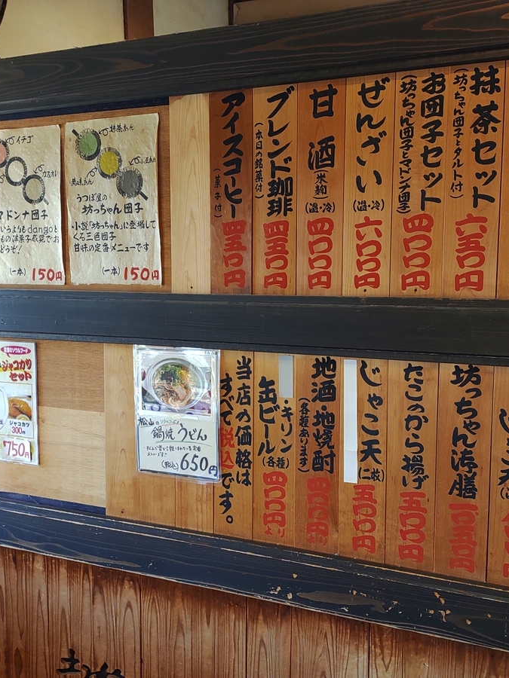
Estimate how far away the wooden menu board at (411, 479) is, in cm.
133.5
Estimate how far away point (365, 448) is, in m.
1.344
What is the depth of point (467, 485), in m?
1.288
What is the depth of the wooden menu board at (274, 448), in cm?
144.9
